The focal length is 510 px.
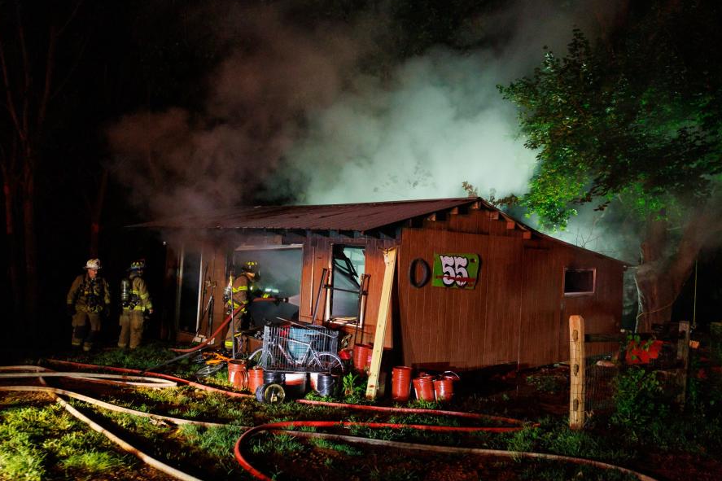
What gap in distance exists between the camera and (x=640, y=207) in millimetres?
16197

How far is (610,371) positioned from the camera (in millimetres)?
9390

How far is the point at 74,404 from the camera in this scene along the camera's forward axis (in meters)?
7.40

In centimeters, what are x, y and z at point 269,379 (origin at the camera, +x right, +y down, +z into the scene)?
(-146, 222, 811)

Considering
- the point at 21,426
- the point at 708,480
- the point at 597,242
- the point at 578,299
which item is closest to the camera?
the point at 708,480

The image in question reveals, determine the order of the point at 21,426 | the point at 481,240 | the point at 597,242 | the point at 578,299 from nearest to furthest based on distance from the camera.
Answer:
the point at 21,426 < the point at 481,240 < the point at 578,299 < the point at 597,242

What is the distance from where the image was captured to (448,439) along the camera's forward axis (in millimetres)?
6355

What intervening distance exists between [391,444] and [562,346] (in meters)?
7.61

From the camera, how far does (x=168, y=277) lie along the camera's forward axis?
14073 mm

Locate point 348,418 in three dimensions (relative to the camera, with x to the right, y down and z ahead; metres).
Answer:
(-0.17, 2.56, 7.27)

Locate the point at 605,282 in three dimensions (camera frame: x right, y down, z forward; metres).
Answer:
(6.42, 1.09, 13.24)

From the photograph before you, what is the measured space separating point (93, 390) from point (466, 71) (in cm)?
2071

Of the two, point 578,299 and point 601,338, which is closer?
point 601,338

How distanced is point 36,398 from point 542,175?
15.4 m

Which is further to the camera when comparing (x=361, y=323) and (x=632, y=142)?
(x=632, y=142)

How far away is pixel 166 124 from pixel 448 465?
16.4 meters

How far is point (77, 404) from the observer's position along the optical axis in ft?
24.4

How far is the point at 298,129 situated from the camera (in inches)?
883

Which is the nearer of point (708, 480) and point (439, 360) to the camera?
point (708, 480)

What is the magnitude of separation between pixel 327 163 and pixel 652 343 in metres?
16.9

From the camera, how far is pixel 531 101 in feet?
57.7

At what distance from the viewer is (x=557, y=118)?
16.3 meters

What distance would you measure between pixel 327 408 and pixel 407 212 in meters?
3.98
